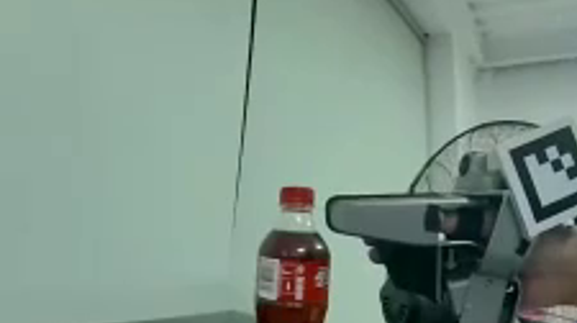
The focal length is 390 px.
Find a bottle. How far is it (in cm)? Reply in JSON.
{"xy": [288, 288], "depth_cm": 28.6}
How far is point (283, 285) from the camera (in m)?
0.288
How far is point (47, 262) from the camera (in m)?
0.712
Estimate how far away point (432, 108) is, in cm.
241.4
